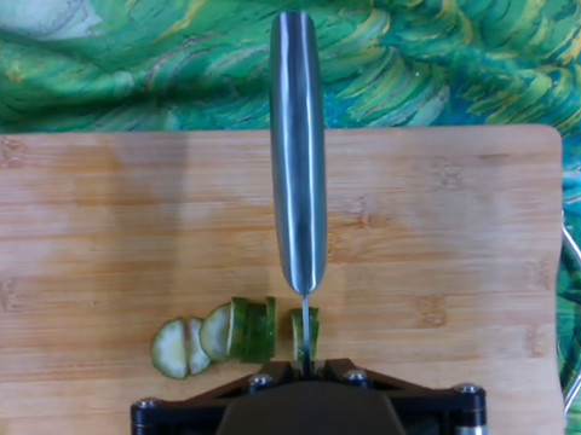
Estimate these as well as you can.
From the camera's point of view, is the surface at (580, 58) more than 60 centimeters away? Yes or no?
no
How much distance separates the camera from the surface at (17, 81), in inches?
It's 11.8 inches away.
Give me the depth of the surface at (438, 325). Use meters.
It's about 0.316 meters away.
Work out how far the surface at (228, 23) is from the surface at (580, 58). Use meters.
Looks like 0.210 meters.
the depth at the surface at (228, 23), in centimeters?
Roughly 30.4 centimeters from the viewpoint.
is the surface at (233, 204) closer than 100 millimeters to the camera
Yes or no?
no
